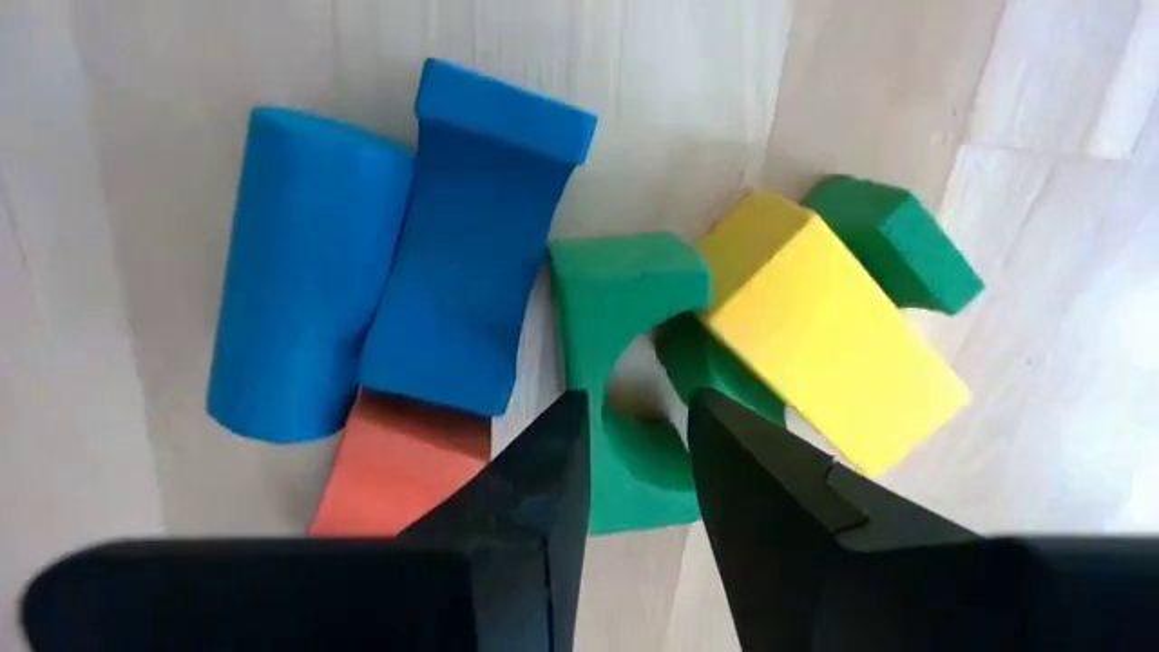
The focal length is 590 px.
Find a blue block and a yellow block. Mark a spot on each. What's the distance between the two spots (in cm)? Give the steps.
Blue block: at (323, 189), depth ≈ 10.1 cm
Yellow block: at (803, 316), depth ≈ 11.5 cm
Gap across the image ≈ 9.1 cm
Depth gap = 11.5 - 10.1 = 1.4 cm
Total distance = √(gap across the image² + depth gap²) = √(9.1² + 1.4²) = 9.2 cm
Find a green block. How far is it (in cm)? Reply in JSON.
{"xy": [875, 214], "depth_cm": 11.2}
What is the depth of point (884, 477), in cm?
17.2
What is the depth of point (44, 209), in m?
0.120
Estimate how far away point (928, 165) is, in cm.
13.9
